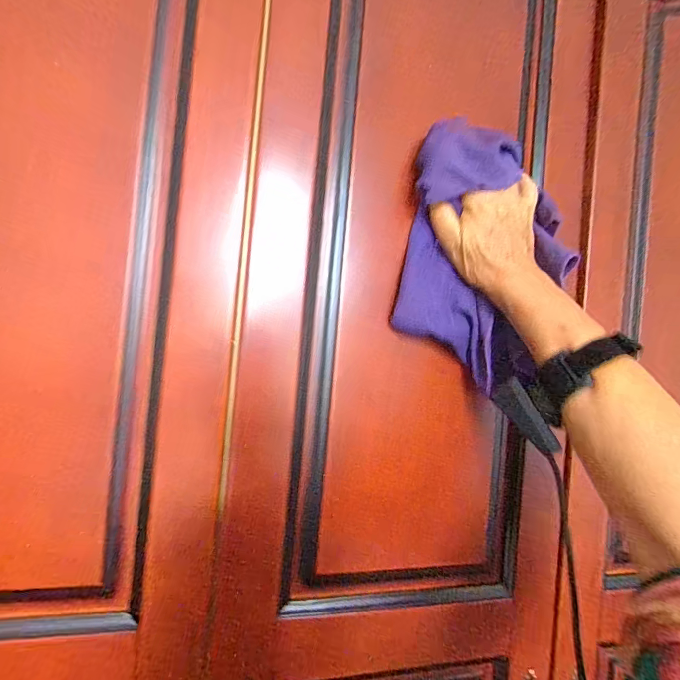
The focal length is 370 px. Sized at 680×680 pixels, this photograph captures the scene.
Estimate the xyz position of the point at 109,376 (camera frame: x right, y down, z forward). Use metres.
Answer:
(-0.195, 0.031, 0.316)

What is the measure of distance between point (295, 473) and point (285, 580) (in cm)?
10.0

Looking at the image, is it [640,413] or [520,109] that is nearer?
[640,413]

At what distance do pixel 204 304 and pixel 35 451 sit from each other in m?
0.18

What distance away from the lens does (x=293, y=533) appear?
1.137 ft

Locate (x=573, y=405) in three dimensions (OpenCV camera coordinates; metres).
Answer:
(0.179, 0.050, 0.288)

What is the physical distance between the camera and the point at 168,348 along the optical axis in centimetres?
31.7

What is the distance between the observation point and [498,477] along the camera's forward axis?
40.2cm

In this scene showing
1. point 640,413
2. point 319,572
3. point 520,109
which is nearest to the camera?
point 640,413

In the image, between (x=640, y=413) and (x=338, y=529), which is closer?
(x=640, y=413)

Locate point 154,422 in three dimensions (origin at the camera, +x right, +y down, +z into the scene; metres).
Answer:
(-0.157, 0.070, 0.317)

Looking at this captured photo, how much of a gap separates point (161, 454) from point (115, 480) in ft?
0.14

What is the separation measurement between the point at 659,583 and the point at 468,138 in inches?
14.15

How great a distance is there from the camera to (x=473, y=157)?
13.55 inches

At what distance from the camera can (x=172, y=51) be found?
320 millimetres

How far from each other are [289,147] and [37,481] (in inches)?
14.20

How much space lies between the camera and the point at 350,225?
1.186ft

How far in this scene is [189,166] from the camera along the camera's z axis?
1.048 ft

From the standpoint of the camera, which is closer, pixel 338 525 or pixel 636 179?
pixel 338 525

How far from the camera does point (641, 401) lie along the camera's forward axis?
270 mm

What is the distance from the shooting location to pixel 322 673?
1.187 feet

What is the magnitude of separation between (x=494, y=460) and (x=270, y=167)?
0.37 m

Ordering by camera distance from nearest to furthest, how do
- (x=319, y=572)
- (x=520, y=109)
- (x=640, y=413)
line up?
(x=640, y=413), (x=319, y=572), (x=520, y=109)
